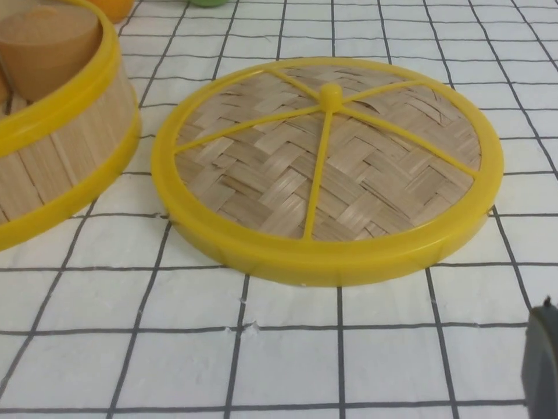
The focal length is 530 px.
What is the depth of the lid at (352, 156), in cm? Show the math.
Real size ~ 21.4 cm
Edges: (154, 151), (501, 160)
Apparent size = sqrt((501 - 154)**2 + (160 - 151)**2) = 347 px
Depth = focal length * real size / apparent size = 530 * 21.4 / 347 = 32.7 cm
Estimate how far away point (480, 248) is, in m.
0.295
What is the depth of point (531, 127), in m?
0.386
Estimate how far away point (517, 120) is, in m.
0.390
